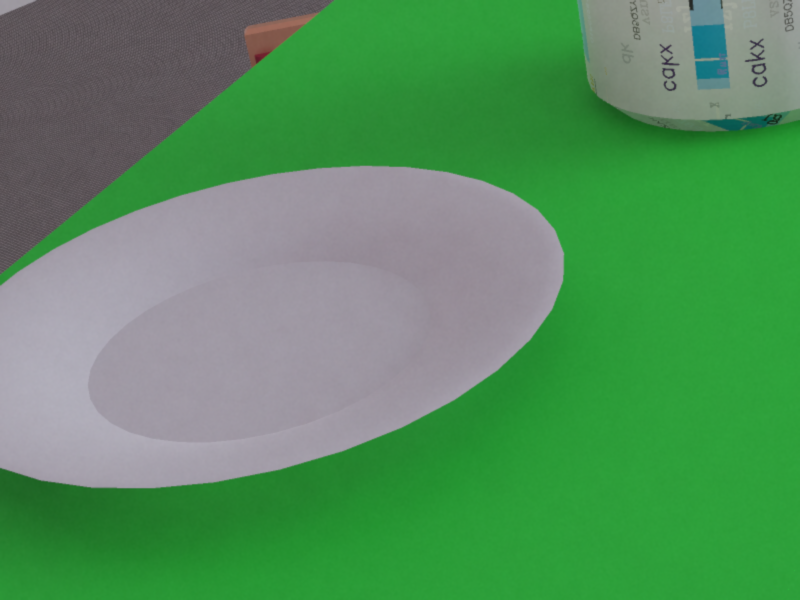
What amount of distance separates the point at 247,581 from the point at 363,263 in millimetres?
116

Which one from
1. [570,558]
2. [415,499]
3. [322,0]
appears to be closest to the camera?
[570,558]

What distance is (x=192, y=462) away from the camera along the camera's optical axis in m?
0.322

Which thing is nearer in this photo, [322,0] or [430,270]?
[430,270]

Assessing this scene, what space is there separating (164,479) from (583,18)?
207 millimetres

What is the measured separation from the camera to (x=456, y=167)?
456 mm

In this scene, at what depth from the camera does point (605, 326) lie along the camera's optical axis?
366 millimetres

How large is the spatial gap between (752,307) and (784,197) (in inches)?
2.11

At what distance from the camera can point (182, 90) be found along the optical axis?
436.1cm

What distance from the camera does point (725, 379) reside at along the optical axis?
338 mm

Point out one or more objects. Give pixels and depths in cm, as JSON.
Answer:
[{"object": "plate", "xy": [265, 324], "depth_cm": 38.6}]

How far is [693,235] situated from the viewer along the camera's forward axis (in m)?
0.396

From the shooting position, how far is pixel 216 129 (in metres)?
0.514

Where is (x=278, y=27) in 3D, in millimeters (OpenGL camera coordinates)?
(-140, 314, -1924)

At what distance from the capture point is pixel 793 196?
404 millimetres

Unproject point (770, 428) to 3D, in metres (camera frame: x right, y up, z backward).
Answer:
(0.071, -0.025, -0.320)

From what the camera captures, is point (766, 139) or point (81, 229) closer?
point (766, 139)

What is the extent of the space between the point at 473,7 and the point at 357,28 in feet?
0.133
